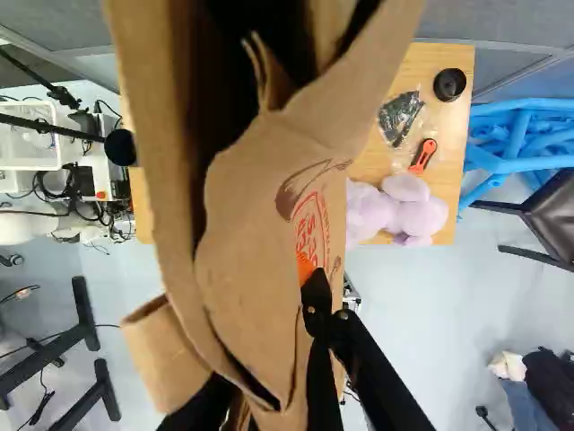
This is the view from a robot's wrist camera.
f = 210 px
**What depth does the camera see the surface at (472, 238) at?**
141 centimetres

**Find the depth of the surface at (79, 298).**
150 centimetres

**Say the depth of the surface at (502, 280).**
145 centimetres

**From the camera, how far is the surface at (446, 274)?**
145 centimetres

**How far is the surface at (521, 354) from me, looking through this camera?**
155 centimetres

